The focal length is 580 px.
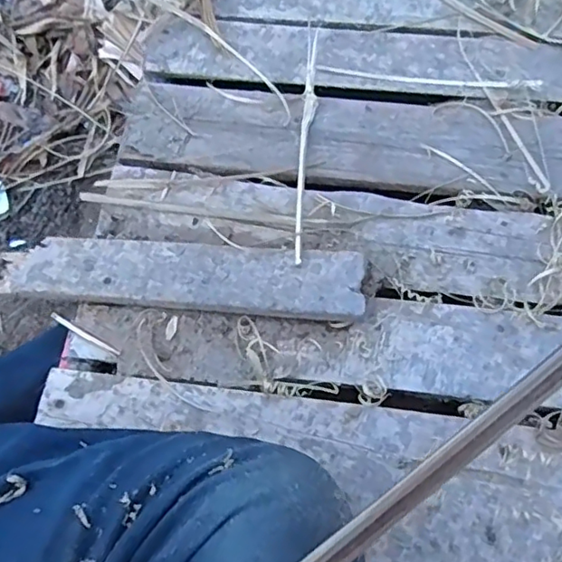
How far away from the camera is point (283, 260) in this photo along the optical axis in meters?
0.478

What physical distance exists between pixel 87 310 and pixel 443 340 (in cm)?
28.8

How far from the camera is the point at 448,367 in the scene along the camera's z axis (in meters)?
0.450

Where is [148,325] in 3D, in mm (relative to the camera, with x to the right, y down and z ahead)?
(-105, 35, 465)

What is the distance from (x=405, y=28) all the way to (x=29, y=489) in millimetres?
534

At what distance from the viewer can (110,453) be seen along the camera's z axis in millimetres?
343

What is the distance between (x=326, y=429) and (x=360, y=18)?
1.387ft

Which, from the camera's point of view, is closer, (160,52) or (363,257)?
(363,257)

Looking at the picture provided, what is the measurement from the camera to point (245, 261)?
47.9 cm

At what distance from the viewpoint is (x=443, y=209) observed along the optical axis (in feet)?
1.670

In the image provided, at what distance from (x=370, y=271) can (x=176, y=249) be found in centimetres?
16.4

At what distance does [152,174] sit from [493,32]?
1.212 feet

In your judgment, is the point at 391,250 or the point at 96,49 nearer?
the point at 391,250

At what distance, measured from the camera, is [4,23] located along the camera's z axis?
0.990 meters

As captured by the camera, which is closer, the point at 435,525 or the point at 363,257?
the point at 435,525

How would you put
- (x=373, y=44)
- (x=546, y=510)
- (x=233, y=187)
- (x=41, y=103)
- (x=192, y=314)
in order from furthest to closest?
(x=41, y=103) > (x=373, y=44) > (x=233, y=187) > (x=192, y=314) > (x=546, y=510)

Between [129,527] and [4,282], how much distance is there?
269 millimetres

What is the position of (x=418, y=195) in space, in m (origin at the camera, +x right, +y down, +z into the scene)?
(0.123, -0.077, 0.519)

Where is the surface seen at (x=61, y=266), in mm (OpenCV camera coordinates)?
(-182, -12, 484)

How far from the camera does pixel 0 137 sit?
0.942 metres

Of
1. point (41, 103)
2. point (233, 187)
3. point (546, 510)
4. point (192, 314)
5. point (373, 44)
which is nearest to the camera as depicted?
point (546, 510)

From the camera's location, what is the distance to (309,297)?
18.07 inches

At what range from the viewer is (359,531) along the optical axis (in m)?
0.258
